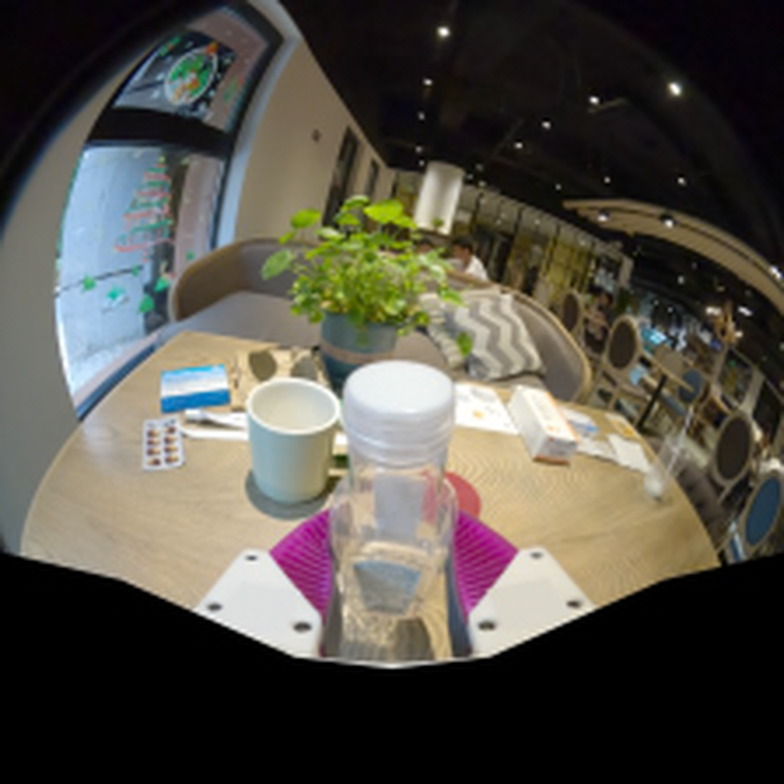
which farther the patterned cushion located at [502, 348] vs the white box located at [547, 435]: the patterned cushion
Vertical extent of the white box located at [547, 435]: 2.0 inches
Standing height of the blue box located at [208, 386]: 1.1 inches
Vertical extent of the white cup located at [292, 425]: 3.8 inches
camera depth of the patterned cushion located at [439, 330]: 52.9 inches
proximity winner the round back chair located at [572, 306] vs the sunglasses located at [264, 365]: the sunglasses
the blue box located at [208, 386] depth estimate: 14.1 inches
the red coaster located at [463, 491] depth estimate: 13.6 inches
